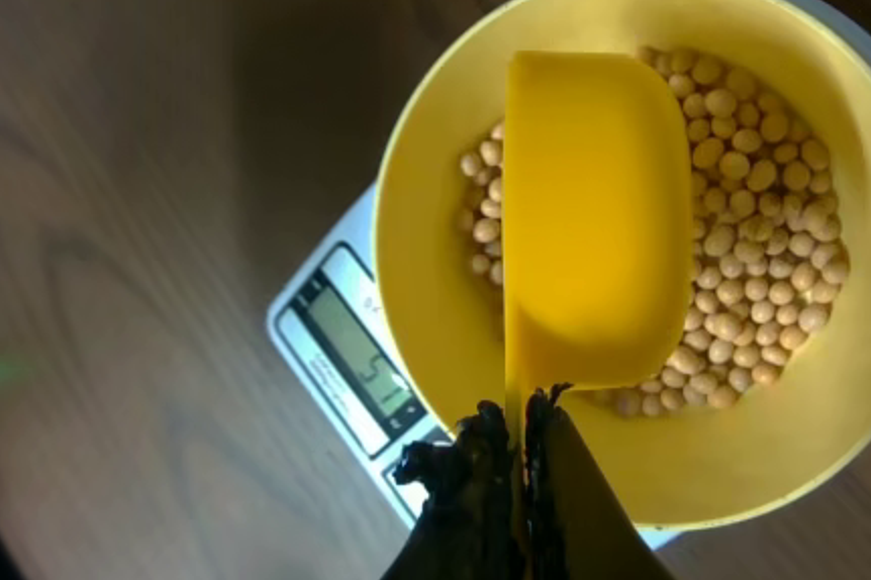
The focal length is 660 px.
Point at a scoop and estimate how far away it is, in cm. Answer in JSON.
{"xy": [597, 184], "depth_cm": 10.5}
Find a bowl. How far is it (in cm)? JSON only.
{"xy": [704, 467], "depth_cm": 15.0}
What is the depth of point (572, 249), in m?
0.10
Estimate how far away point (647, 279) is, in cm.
10.5
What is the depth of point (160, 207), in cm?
29.8
